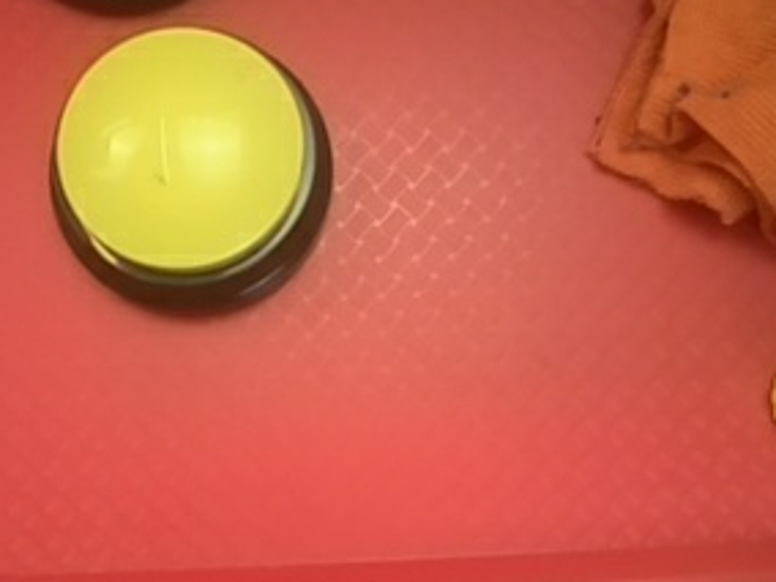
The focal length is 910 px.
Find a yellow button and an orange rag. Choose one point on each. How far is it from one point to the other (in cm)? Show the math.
Yellow button: pixel (181, 154), depth ≈ 25.3 cm
Orange rag: pixel (769, 72), depth ≈ 26.2 cm
Difference across the image ≈ 17.5 cm
Depth difference = 26.2 − 25.3 = 0.9 cm
Straight-line distance = √(difference across the image² + depth difference²) = √(17.5² + 0.9²) = 17.5 cm
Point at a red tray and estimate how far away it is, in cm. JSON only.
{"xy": [397, 545], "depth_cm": 28.7}
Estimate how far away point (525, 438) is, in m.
0.290
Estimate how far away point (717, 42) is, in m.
0.267
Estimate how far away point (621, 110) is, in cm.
28.7
